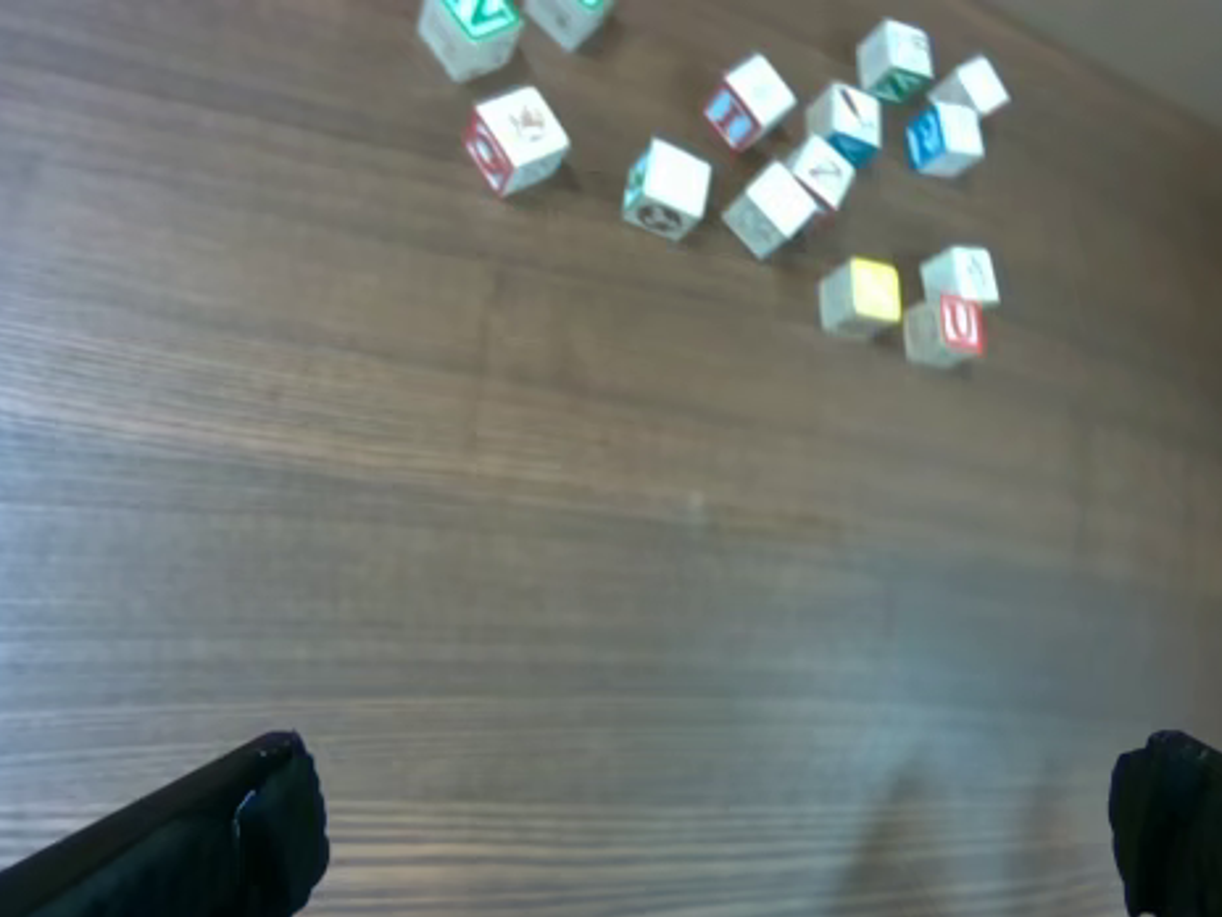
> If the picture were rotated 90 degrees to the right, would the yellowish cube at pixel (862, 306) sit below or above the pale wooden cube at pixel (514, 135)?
below
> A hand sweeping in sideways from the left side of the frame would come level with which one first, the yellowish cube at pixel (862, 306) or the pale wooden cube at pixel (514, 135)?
the pale wooden cube
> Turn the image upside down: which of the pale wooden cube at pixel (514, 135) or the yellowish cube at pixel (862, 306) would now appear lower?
the pale wooden cube
